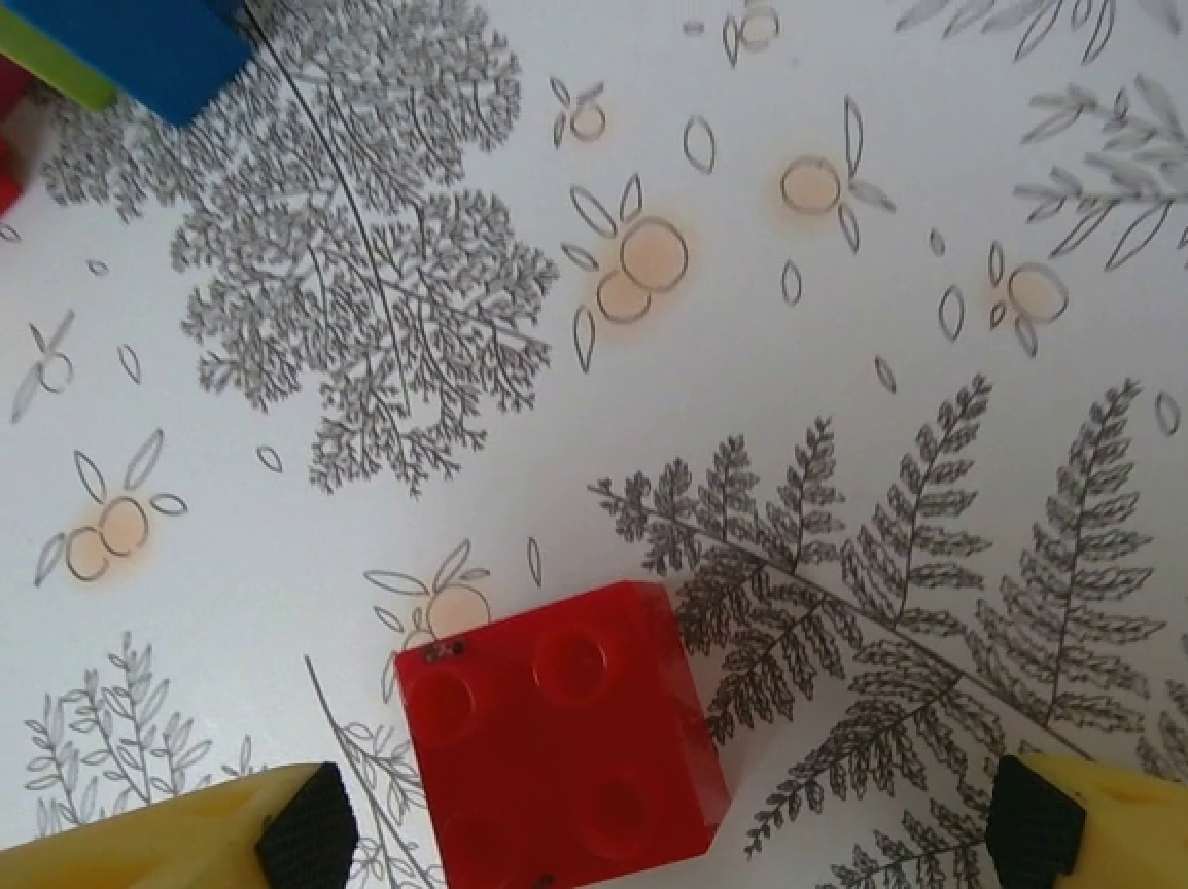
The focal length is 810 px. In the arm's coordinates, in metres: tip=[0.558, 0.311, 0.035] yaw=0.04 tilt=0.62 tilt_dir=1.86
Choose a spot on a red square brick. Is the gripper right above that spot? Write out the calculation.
Red square brick: at (558, 741)
Where the gripper would land: (673, 799)
Error right in the image ≈ -0.011 m
Error up in the image ≈ 0.007 m
Image right, in the arm's axes = (cos(yaw), sin(yaw)) = (cos(0.04), sin(0.04)) = (0.999, 0.040)
Image up, in the arm's axes = (-sin(yaw), cos(yaw)) = (-0.040, 0.999)
Move = error right × image right + error up × image up = -0.011 × (0.999, 0.040) + 0.007 × (-0.040, 0.999) = (-0.011, 0.007) m
Goal = tip + move = (0.558, 0.311) + (-0.011, 0.007) = (0.547, 0.318) m
Length of the move = √((-0.011)² + 0.007²) = 0.013 m
Lined up (within 0.02 m)? 0.013 < 0.02, so yes
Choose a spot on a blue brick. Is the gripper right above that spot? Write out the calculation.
Blue brick: at (132, 46)
Where the gripper would land: (673, 799)
Error right in the image ≈ -0.081 m
Error up in the image ≈ 0.108 m
Image right, in the arm's axes = (cos(yaw), sin(yaw)) = (cos(0.04), sin(0.04)) = (0.999, 0.040)
Image up, in the arm's axes = (-sin(yaw), cos(yaw)) = (-0.040, 0.999)
Move = error right × image right + error up × image up = -0.081 × (0.999, 0.040) + 0.108 × (-0.040, 0.999) = (-0.085, 0.105) m
Goal = tip + move = (0.558, 0.311) + (-0.085, 0.105) = (0.473, 0.416) m
Length of the move = √((-0.085)² + 0.105²) = 0.135 m
Lined up (within 0.02 m)? 0.135 ≥ 0.02, so no
